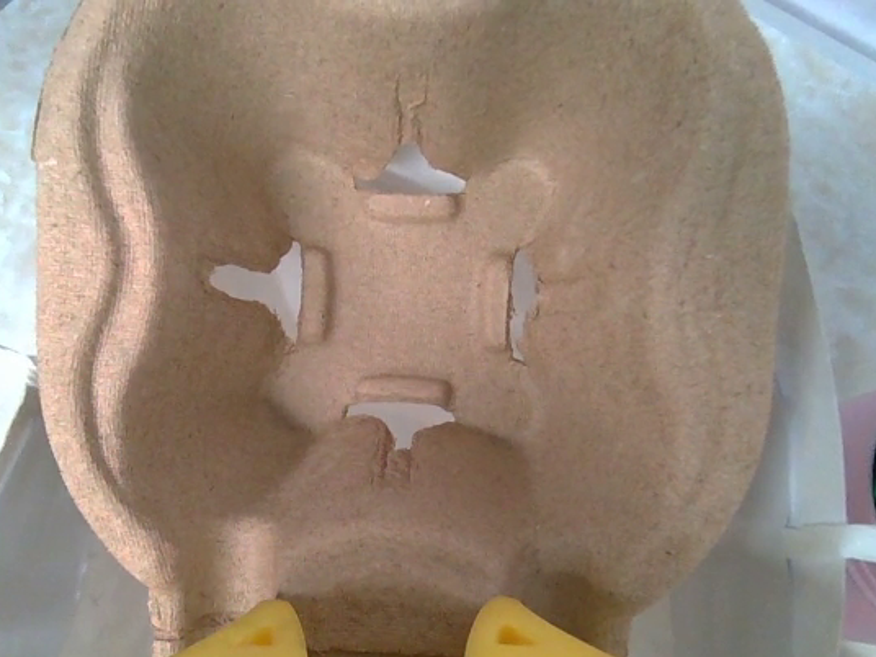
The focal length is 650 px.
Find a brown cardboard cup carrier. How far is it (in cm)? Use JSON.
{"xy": [401, 247], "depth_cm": 12.1}
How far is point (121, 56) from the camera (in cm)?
8.9
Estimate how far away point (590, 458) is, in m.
0.10
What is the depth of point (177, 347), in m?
0.10
